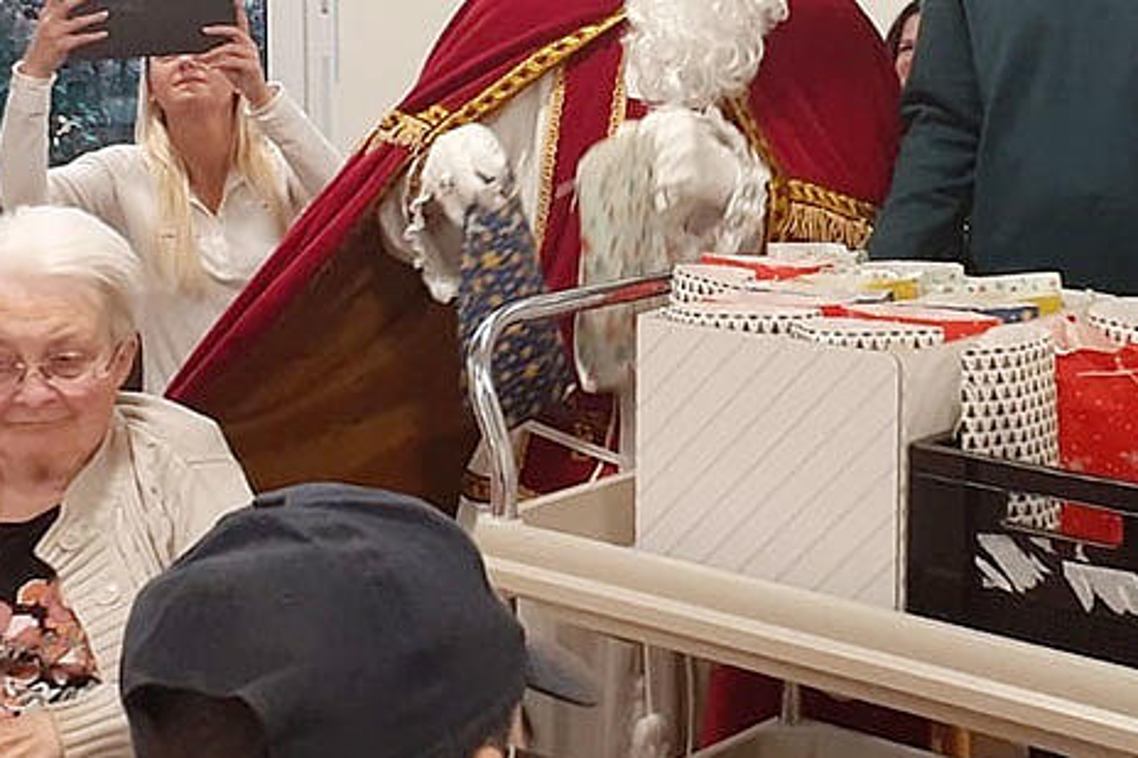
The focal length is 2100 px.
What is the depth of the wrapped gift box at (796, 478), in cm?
170.5
